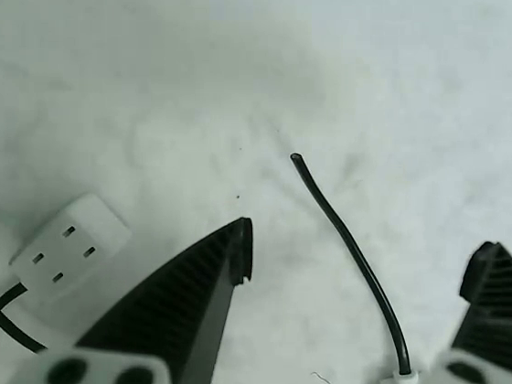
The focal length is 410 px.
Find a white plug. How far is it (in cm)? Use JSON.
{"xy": [86, 235], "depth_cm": 21.2}
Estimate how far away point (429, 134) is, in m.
0.185
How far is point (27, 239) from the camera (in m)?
0.221
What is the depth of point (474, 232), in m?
0.196
